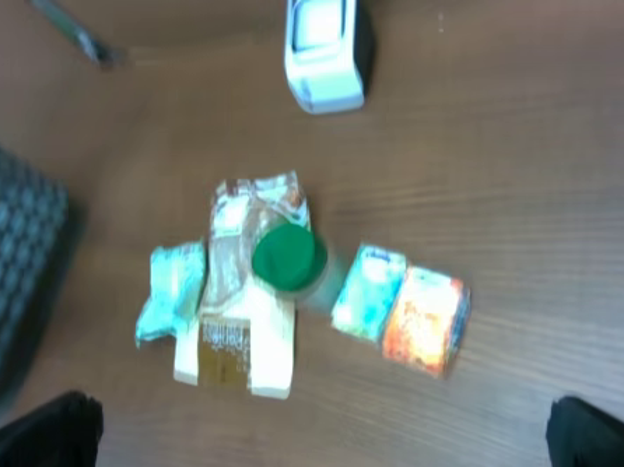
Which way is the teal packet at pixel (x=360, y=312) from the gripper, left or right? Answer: Confirmed: right.
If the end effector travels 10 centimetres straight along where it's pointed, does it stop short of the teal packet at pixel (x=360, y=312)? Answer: yes
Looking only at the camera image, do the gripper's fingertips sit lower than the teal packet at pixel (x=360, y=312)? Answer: Yes.
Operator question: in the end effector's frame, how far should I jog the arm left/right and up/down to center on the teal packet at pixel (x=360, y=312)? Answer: You'd move 2.2 centimetres right and 14.6 centimetres down.
